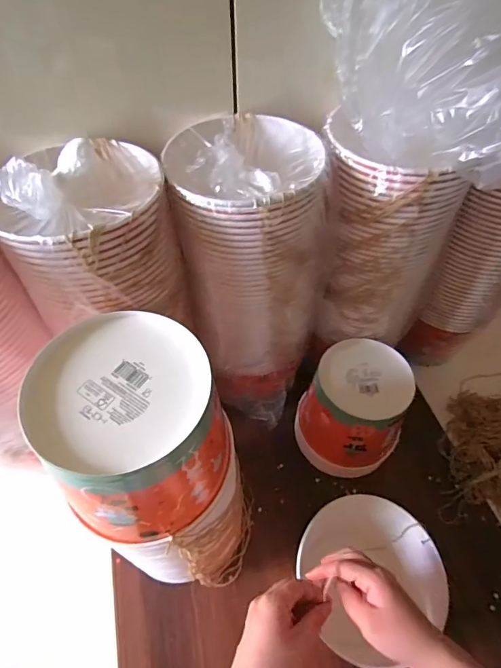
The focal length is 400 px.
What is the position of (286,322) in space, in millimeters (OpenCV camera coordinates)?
(47, -16, 528)

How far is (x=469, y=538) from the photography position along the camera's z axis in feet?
1.963

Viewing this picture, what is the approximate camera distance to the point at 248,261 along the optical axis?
0.425 meters

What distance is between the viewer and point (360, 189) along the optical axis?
1.376 feet

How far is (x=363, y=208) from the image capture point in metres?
0.437

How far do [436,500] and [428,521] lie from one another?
0.112 feet

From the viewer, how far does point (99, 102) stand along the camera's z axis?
21.59 inches

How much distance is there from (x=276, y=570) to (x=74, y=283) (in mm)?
486

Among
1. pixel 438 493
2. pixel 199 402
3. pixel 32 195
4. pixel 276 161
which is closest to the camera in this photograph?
pixel 199 402

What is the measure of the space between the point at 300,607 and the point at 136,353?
30.1cm

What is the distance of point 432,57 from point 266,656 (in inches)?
20.94

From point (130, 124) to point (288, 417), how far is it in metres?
0.501

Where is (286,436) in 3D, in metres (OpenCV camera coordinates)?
(0.060, 0.172, 0.677)

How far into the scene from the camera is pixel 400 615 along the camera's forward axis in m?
0.368

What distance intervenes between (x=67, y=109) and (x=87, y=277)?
311 mm

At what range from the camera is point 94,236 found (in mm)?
340

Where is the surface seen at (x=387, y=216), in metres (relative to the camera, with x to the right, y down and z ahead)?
(0.146, -0.125, 0.429)

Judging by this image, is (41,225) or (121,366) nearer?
(121,366)

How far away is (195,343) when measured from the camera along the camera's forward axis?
308 millimetres

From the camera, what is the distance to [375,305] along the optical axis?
55.5cm

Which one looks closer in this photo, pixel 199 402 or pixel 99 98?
pixel 199 402

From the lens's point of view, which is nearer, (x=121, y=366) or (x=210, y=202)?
(x=121, y=366)

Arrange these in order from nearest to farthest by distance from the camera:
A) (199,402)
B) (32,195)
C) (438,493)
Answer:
(199,402)
(32,195)
(438,493)
